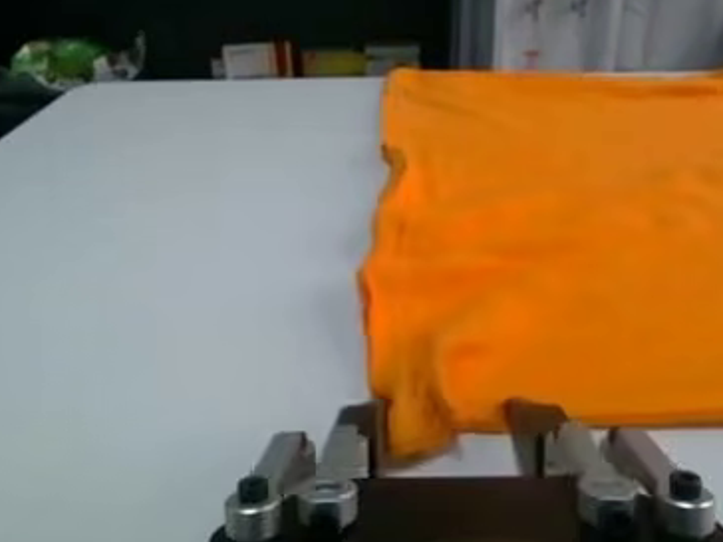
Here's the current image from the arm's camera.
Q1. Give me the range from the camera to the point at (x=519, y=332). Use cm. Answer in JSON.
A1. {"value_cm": 26.9}

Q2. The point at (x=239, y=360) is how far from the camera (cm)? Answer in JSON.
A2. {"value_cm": 27.0}

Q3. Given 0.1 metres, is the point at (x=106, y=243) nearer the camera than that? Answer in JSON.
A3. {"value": false}

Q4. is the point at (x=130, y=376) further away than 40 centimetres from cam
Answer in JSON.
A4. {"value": false}

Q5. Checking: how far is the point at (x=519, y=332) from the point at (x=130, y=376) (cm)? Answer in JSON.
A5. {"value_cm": 15.8}

